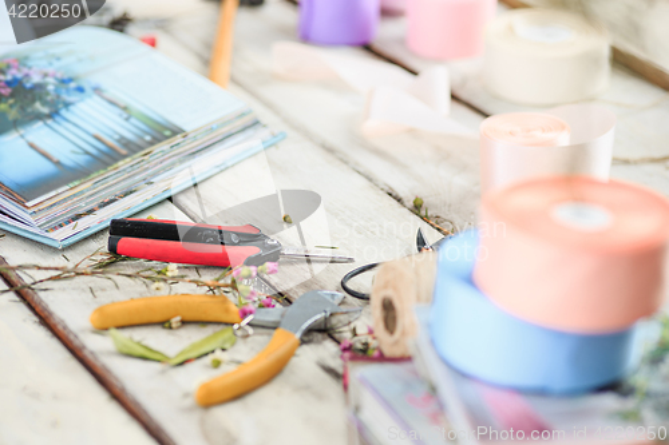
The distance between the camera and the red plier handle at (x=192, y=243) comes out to 27 inches.
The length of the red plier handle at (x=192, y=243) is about 4 inches.
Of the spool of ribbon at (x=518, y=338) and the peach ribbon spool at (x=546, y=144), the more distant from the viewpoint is the peach ribbon spool.
